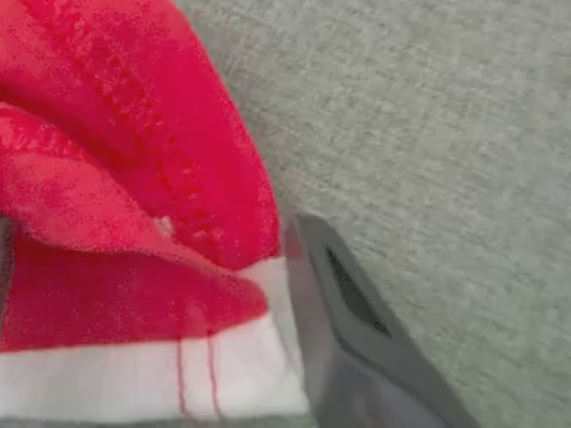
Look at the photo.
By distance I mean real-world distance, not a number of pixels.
* **distance from the spot at pixel x=411, y=227 to the spot at pixel x=248, y=15:** 45 mm.
* **depth to the spot at pixel x=19, y=6:** 106 mm.
* **the spot at pixel x=187, y=318 distance from lens:** 110 mm.
* **sensor-to-spot at pixel x=479, y=69 distance:** 125 mm.
* **distant one of the spot at pixel x=248, y=15, the spot at pixel x=25, y=136:** The spot at pixel x=248, y=15.
* **the spot at pixel x=426, y=293 depth (from camera):** 114 mm.
